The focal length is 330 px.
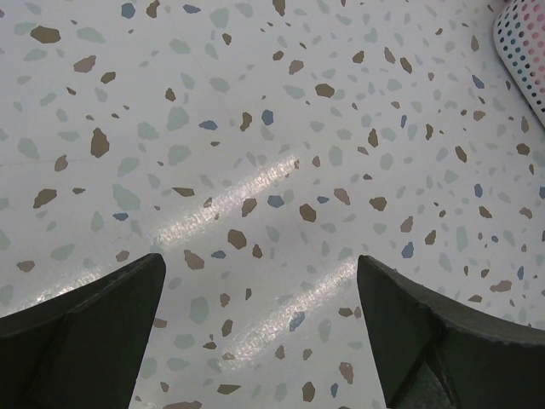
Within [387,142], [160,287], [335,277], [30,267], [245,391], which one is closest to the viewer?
[160,287]

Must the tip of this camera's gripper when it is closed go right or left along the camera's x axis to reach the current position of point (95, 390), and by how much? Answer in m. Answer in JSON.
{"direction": "left", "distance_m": 0.043}

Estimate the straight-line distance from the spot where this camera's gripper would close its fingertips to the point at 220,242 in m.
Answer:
0.143

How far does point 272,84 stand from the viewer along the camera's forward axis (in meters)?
0.325

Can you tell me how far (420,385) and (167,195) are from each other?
0.789ft

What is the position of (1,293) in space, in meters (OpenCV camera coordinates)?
(-0.199, 0.062, 0.236)

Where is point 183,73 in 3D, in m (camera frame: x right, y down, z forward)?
(-0.086, -0.122, 0.302)

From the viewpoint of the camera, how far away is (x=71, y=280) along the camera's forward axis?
24.9 cm

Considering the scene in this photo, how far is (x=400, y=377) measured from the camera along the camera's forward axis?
0.320 ft

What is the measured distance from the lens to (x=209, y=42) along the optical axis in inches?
12.37

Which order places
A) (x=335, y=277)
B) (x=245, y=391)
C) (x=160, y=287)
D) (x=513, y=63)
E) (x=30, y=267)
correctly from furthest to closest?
(x=513, y=63)
(x=335, y=277)
(x=245, y=391)
(x=30, y=267)
(x=160, y=287)

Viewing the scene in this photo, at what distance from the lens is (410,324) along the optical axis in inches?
3.58

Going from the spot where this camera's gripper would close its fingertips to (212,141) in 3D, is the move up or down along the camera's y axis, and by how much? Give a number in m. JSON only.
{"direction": "up", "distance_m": 0.083}

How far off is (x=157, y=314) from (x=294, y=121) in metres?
0.212

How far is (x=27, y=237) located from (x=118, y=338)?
19.8 cm

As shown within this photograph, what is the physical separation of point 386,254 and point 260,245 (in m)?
0.128

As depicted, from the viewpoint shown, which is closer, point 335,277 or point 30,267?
point 30,267

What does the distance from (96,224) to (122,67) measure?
0.453 ft

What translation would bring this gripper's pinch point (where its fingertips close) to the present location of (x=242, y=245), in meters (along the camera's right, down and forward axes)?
(-0.023, 0.009, 0.141)

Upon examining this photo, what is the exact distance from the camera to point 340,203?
1.060 feet

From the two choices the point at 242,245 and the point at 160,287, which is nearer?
the point at 160,287

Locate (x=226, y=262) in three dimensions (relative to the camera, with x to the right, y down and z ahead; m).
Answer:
(-0.044, 0.047, 0.284)

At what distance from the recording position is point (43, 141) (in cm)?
26.0

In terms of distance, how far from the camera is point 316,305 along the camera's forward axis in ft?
0.980

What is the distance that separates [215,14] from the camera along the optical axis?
0.321 metres

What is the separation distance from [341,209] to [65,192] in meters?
0.238

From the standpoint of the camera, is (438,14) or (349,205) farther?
(438,14)
